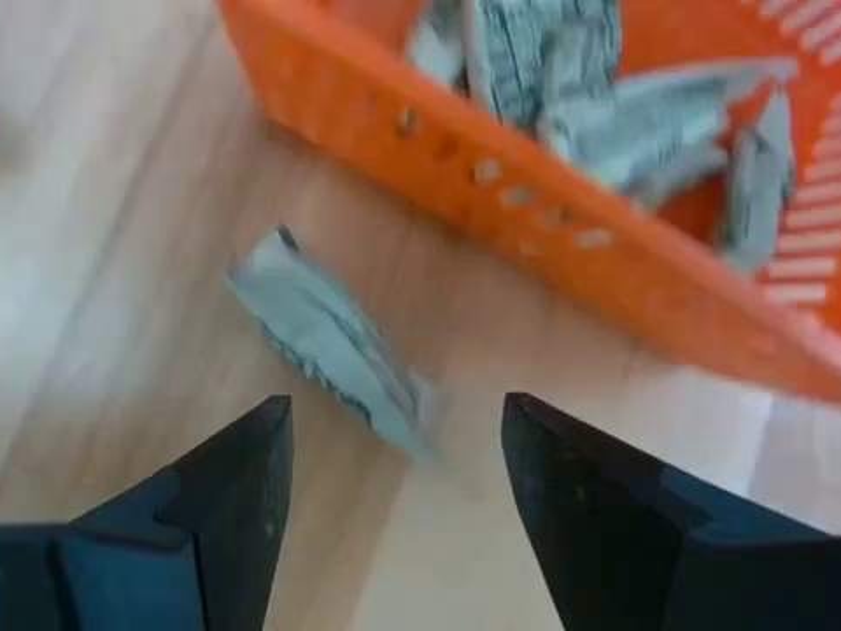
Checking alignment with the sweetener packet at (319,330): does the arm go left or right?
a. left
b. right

a.

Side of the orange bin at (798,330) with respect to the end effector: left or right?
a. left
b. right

b.

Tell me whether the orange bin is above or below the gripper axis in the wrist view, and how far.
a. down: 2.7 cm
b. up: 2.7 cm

b.

